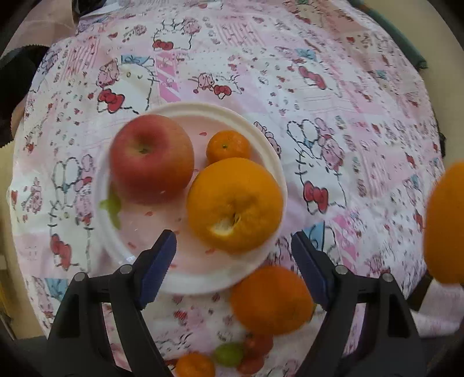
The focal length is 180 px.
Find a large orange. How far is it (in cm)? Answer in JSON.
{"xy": [235, 206], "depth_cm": 12.4}
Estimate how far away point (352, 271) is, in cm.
18.8
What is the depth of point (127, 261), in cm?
13.2
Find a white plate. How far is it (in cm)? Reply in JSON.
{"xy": [261, 139], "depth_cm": 19.3}
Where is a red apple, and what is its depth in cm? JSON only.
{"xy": [151, 158], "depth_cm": 12.1}
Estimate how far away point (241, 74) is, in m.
0.238
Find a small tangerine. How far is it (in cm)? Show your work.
Position in the image: (228, 146)
Endpoints: (206, 149), (249, 142)
Size in the image = sqrt((249 - 206)^2 + (149 - 142)^2) = 44 px
Physical size: about 4.5 cm
Distance = focal length * physical size / size in the image = 180 * 4.5 / 44 = 18.4 cm
